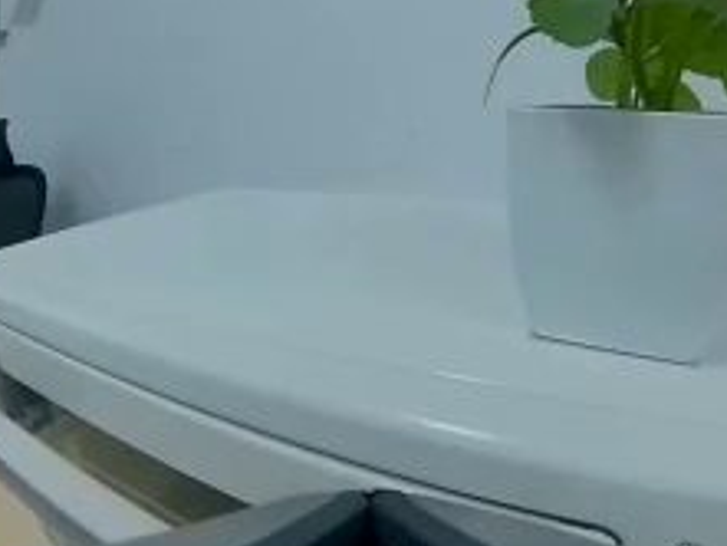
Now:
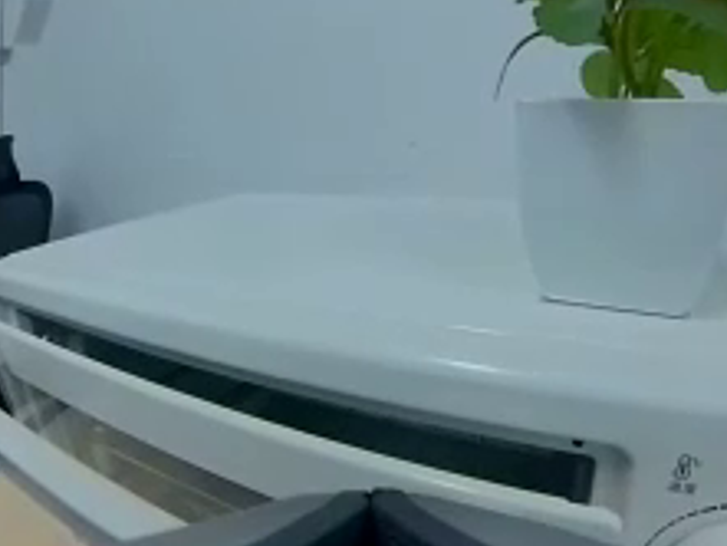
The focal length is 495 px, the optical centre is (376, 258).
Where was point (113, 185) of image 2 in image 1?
[109, 170]
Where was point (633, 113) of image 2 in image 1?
[645, 127]
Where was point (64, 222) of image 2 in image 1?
[59, 208]
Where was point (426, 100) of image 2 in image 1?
[426, 89]
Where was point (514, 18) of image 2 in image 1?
[510, 9]
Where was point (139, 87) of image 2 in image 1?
[135, 71]
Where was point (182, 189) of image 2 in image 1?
[178, 175]
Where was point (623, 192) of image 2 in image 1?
[630, 221]
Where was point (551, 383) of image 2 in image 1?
[534, 450]
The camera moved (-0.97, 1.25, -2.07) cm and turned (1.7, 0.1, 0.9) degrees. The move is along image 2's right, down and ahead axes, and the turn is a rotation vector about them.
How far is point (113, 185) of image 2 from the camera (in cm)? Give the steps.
Same point in image 1: (109, 170)
Lens distortion: too large to triangulate
Estimated depth ≈ 149.4 cm
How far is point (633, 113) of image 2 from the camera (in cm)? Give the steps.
Same point in image 1: (645, 127)
Lens distortion: too large to triangulate
Estimated depth ≈ 12.9 cm
